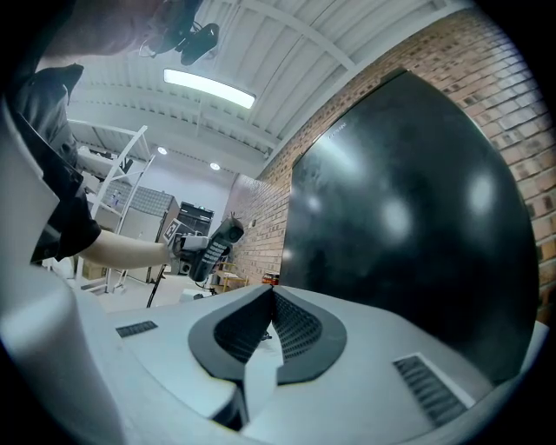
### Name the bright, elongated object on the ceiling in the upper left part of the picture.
A ceiling light

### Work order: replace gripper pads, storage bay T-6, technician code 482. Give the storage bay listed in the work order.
T-6

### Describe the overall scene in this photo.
This is a wide fisheye view of an indoor room with a white ribbed ceiling. A pale gripper with dark jaws fills the bottom, and a person in dark clothing reaches in from the left. A big glossy dark panel takes up much of the right side.

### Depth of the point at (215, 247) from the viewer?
~276 millimeters

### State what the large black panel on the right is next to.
The large black panel is next to a brick wall.

